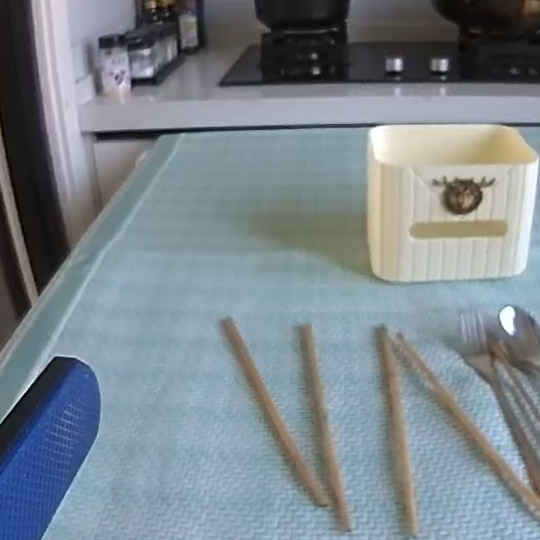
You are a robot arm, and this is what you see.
<question>The metal fork at (475, 350) is how far from the camera, in cm? Just the number.</question>
<answer>51.1</answer>
<question>Can you tell whether the cream utensil holder at (447, 190) is broader than 30 cm?</question>
<answer>No.</answer>
<question>Determine the distance from the metal fork at (475, 350) to the cream utensil holder at (447, 190). [cm] Just the number.</question>
<answer>15.1</answer>
